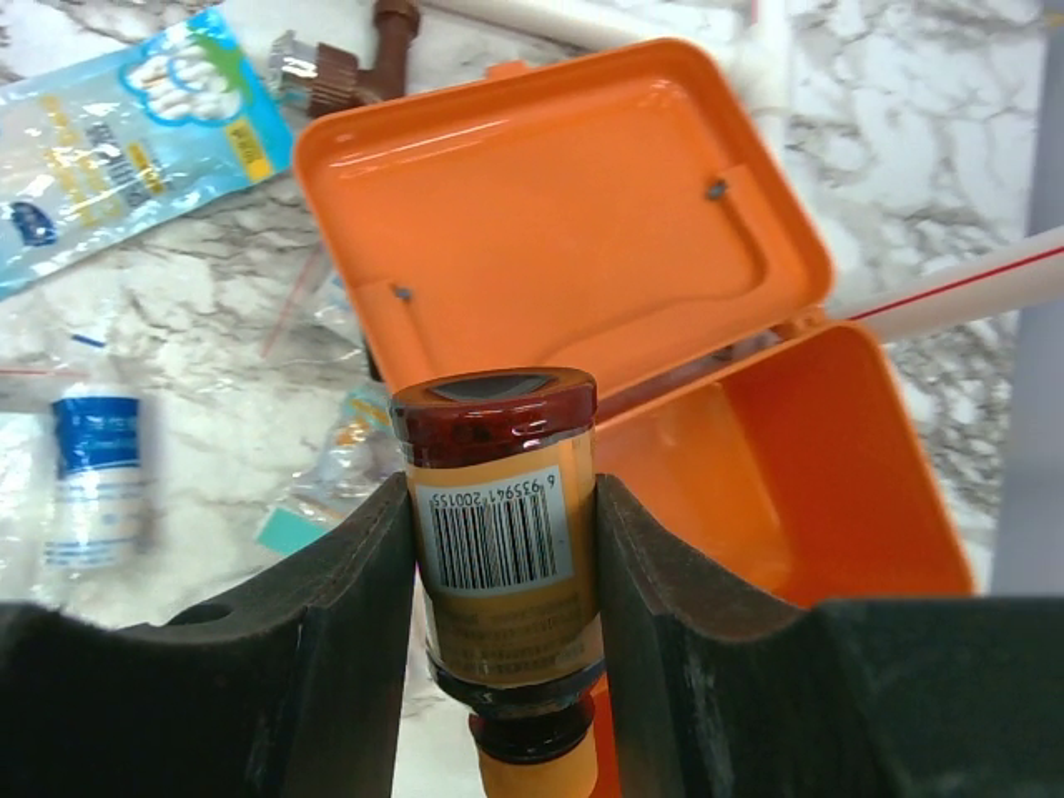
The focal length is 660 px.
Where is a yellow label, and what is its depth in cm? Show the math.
Location: (241, 137)
Edge pixels: (233, 121), (264, 179)
Apparent size = sqrt((264 - 233)^2 + (179 - 121)^2) = 66 px
True size: about 3.3 cm
Depth = focal length * true size / apparent size = 660 * 3.3 / 66 = 33.0 cm
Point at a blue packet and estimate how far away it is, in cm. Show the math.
Location: (120, 142)
Edge pixels: (77, 65), (150, 227)
Apparent size = sqrt((150 - 77)^2 + (227 - 65)^2) = 178 px
True size: about 8.5 cm
Depth = focal length * true size / apparent size = 660 * 8.5 / 178 = 31.5 cm
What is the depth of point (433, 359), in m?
0.271
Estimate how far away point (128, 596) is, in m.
0.312
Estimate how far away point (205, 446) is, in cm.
32.9
